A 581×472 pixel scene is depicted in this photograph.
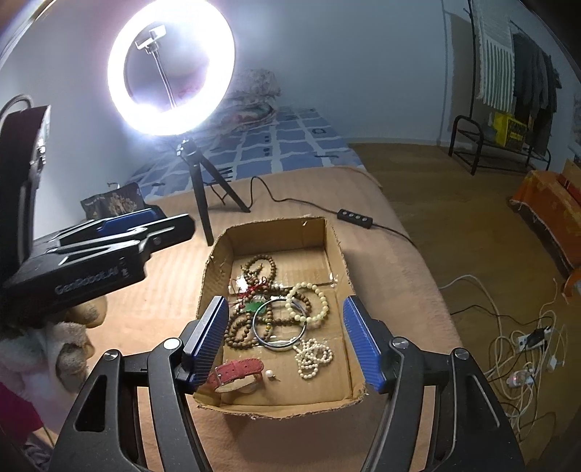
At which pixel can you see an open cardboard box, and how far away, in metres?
[276,232], 0.354 metres

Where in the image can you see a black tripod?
(203, 203)

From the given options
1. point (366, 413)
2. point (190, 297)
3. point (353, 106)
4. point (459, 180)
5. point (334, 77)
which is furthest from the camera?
point (353, 106)

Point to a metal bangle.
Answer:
(280, 346)

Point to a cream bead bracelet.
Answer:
(309, 301)

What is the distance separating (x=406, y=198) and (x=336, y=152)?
56.4 centimetres

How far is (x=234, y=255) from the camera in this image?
37.4 cm

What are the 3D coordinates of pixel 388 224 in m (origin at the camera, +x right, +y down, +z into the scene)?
(0.202, -0.034, 0.407)

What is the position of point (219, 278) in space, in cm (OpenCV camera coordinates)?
(-9.7, 5.4, 31.2)

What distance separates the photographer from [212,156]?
0.82m

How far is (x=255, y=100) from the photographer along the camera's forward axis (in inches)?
36.69

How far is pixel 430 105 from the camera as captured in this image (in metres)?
1.30

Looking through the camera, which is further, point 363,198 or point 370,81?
point 370,81

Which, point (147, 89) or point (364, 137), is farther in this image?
point (364, 137)

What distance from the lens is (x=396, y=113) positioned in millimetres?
1398

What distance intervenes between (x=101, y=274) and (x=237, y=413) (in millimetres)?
164

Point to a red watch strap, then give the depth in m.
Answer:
[240, 369], 0.188 m

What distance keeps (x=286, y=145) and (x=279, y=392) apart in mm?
799

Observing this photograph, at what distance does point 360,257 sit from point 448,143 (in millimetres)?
2008

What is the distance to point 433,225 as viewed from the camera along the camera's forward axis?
863mm

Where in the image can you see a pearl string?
(314, 356)

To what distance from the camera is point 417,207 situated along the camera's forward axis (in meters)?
0.97

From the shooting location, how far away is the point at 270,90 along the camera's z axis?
0.90 m
